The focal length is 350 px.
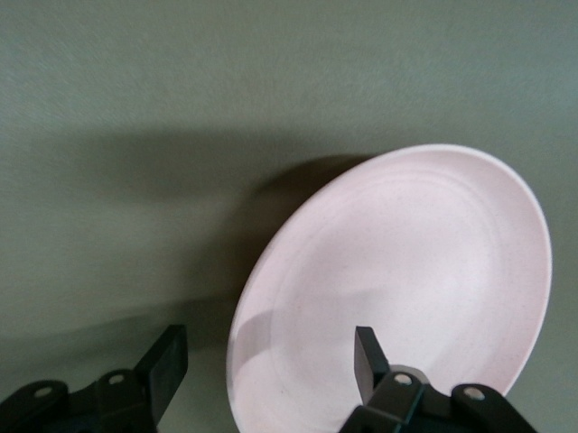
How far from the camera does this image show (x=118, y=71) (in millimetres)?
140

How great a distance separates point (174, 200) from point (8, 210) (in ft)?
0.20

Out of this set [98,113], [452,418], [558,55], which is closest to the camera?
[452,418]

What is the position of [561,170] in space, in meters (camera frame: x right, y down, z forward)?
(0.193, -0.035, 0.248)

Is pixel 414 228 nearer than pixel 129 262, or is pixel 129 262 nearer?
pixel 129 262

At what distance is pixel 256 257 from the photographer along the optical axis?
0.586 ft

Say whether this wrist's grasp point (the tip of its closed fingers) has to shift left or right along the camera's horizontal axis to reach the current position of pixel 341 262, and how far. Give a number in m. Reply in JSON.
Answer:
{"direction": "right", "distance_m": 0.038}

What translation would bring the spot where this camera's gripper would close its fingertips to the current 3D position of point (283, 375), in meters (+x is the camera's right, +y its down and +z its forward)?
(0.006, 0.024, 0.028)

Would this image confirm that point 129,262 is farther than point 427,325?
No

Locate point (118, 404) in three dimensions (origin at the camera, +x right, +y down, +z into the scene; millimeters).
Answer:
(-47, 50, 94)

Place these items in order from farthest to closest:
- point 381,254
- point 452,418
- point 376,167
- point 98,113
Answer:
point 381,254, point 376,167, point 98,113, point 452,418

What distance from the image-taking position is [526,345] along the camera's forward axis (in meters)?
0.23

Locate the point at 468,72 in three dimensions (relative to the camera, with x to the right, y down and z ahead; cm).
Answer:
(10.2, -8.6, 20.1)

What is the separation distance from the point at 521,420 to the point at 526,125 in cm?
20.0

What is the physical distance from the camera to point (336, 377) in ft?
0.68

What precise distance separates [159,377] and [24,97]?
116 mm

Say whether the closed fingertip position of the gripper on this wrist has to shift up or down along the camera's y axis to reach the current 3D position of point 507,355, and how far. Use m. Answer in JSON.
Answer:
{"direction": "down", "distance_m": 0.028}

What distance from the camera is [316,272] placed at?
0.19 meters

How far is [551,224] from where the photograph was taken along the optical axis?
257 millimetres

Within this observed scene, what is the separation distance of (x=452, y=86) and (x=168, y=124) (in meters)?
0.16

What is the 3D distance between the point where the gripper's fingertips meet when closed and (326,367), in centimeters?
5.6

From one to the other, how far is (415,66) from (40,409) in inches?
8.36

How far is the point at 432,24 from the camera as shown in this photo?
0.19 metres

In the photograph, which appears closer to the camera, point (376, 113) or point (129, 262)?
point (129, 262)

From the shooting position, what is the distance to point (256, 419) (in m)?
0.18

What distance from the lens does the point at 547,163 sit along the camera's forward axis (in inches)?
9.52

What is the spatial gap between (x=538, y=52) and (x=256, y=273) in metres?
0.22
